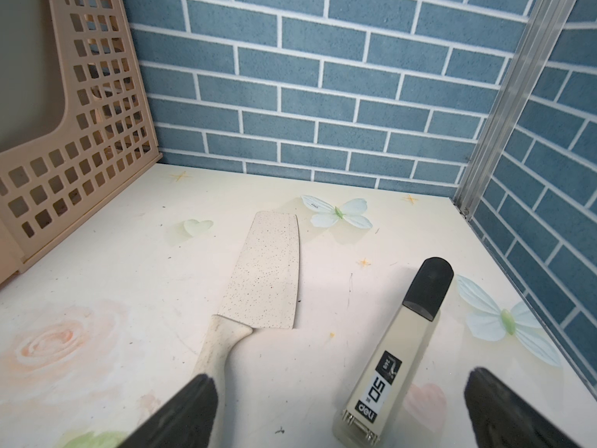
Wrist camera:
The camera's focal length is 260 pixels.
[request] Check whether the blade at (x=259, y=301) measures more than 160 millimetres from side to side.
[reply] No.
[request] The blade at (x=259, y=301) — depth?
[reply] Close to 0.250 metres.
